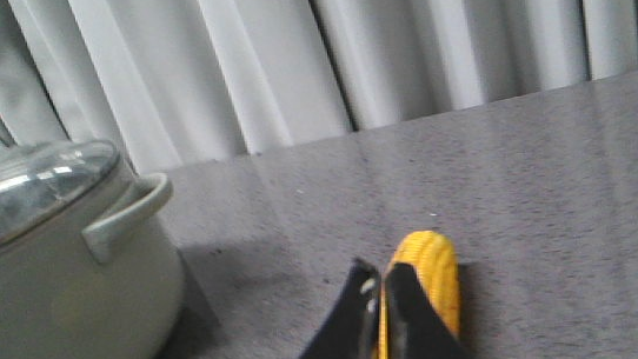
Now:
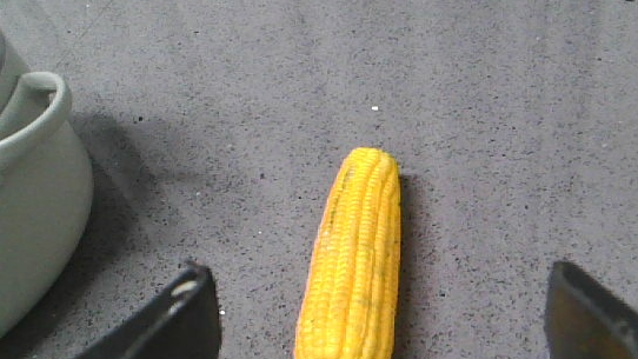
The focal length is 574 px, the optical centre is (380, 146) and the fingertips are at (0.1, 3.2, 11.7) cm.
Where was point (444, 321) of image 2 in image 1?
out of view
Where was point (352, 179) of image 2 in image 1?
[407, 254]
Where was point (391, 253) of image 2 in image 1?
[447, 315]
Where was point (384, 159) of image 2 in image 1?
[438, 239]
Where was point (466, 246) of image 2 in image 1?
[530, 317]
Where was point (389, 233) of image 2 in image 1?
[444, 297]
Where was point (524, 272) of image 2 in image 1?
[593, 333]
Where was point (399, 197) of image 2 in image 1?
[456, 272]
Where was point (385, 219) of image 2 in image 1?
[440, 284]
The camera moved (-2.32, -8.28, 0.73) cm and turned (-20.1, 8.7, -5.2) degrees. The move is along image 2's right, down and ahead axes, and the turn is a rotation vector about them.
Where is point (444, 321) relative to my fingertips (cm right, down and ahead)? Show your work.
Match in image 1: out of view, so can't triangulate
Depth ≈ 32.7 cm
Right of the camera = (x - centre x) · depth / focal length = (444 - 380) · 32.7 / 574 = 3.6 cm
Down from the camera = (y - centre y) · depth / focal length = (321 - 146) · 32.7 / 574 = 10.0 cm
From the fingertips = (right, down, depth) - fingertips = (3.6, 10.0, 32.7) - (0.1, 3.2, 11.7) = (3.5, 6.8, 21.0) cm
Between the fingers? no
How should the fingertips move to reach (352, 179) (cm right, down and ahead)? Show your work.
Match in image 1: (407, 254)
Lens distortion: small
Without the rotation = (407, 254) rotated by (20.1, -8.7, 5.2) degrees = (318, 48)
Disparity in y = 48 - 179 = -131 px
Pixels from centre = 48 - 146 = -98 px
Depth = (focal length · move down - pixels from centre · move ahead) / disparity = (574 · (-8.28) - (-98) · 0.73) / (-131) = (-4752.72 - (-71.54)) / (-131) = -4681.18 / (-131) = 35.7 cm
Right of the camera = (x - centre x) · depth / focal length = (352 - 380) · 35.7 / 574 = -1.7 cm
Down from the camera = (y - centre y) · depth / focal length = (179 - 146) · 35.7 / 574 = 2.1 cm
From the fingertips = (right, down, depth) - fingertips = (-1.7, 2.1, 35.7) - (0.1, 3.2, 11.7) = (-1.8, -1.1, 24.0) cm
Between the fingers? no
